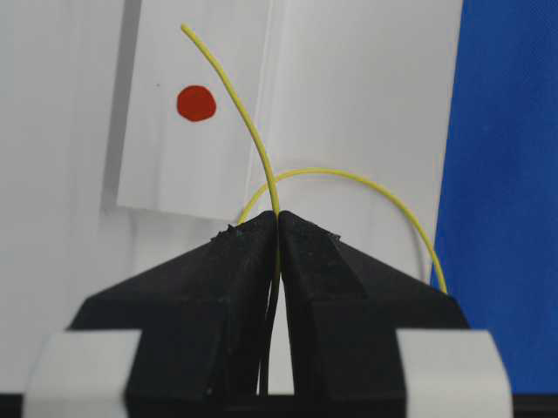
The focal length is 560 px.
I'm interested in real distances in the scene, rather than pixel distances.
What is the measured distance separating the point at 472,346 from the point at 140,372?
0.04 meters

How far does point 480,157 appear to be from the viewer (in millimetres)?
260

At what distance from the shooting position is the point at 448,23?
0.26 m

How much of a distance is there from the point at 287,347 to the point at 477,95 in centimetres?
14.7

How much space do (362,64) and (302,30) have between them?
1.27 inches

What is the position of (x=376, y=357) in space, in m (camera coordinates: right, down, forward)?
(0.013, 0.018, 0.067)

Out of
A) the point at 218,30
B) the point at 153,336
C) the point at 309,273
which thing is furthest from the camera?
the point at 218,30

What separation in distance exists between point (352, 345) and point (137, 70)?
196mm

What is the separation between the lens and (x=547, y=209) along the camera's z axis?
25.9cm

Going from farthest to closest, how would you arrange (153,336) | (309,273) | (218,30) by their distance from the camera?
(218,30) > (309,273) > (153,336)

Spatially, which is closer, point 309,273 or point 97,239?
point 309,273

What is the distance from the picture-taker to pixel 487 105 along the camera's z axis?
0.26m

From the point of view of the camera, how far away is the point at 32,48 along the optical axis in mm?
251

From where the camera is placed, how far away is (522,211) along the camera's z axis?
0.26 meters

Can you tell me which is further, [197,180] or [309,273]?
[197,180]

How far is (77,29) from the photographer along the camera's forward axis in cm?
25.2

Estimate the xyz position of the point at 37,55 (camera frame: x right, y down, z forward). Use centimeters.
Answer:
(-10.5, -6.8, 25.2)

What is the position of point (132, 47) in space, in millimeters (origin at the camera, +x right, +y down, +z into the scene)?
(-62, -72, 253)

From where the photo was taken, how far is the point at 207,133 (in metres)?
0.24

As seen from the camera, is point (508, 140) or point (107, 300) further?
point (508, 140)

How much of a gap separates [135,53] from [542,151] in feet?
0.63

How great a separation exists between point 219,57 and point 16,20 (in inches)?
3.81

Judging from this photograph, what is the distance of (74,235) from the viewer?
253mm
